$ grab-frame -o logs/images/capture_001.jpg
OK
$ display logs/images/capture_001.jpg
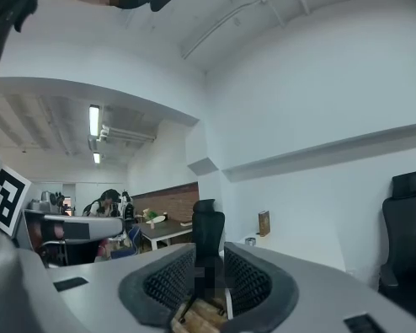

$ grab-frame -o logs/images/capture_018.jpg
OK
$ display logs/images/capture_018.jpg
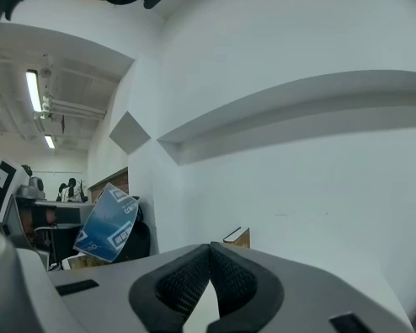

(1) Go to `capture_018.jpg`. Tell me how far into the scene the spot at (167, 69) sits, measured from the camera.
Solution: 730 millimeters, roughly.
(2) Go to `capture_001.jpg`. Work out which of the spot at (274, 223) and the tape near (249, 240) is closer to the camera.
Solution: Should be the tape near (249, 240).
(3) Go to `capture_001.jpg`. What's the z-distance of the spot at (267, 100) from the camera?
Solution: The depth is 1100 millimeters.
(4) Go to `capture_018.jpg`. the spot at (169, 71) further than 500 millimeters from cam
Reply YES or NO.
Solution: YES.
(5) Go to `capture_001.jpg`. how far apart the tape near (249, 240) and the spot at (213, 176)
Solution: 809 millimeters or so.
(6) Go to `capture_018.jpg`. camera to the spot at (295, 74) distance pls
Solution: The spot at (295, 74) sits about 300 millimeters away.
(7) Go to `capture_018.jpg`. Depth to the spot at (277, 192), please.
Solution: About 460 millimeters.
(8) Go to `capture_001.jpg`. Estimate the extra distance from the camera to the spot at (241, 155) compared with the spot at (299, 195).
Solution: Looks like 296 millimeters.
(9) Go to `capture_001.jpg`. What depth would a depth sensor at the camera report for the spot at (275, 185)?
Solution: Depth: 1126 millimeters.
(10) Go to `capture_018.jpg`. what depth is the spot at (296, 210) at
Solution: It's 408 millimeters away.
